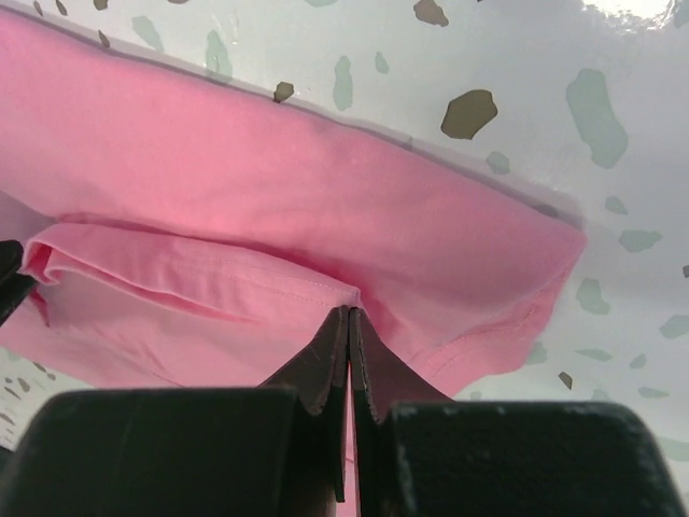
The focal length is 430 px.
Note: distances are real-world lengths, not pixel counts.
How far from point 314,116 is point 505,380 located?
0.145 meters

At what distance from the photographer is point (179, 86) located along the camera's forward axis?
0.159 m

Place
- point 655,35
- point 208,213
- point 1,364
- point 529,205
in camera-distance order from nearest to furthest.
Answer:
point 655,35
point 529,205
point 208,213
point 1,364

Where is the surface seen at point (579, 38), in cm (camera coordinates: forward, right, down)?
(12.0, 6.5, -6.5)

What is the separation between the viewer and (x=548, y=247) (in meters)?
0.141

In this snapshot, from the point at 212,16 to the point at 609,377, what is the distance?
212 mm

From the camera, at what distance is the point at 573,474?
1.18 inches

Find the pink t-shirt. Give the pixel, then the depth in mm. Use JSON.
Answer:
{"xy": [269, 215], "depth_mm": 178}

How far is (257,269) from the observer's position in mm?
189

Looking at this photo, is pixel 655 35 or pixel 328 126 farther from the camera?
pixel 328 126

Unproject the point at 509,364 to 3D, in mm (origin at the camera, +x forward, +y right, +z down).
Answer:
(183, 68, 43)

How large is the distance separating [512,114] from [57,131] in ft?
0.628

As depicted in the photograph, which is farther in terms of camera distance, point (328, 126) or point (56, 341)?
point (56, 341)

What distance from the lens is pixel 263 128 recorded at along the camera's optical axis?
15.8cm

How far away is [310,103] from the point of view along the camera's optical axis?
0.506 ft

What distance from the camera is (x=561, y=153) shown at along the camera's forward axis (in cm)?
13.8

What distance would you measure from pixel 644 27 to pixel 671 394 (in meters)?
0.144

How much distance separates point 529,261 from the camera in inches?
5.72
